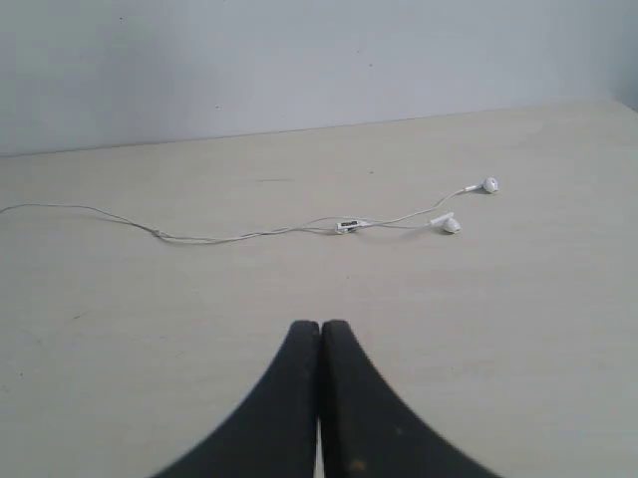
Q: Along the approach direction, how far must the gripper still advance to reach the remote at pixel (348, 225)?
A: Estimated 348 millimetres.
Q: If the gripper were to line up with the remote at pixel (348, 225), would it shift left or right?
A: Easy: right.
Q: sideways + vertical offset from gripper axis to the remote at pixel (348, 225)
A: The gripper should go 33 millimetres right and 99 millimetres down.
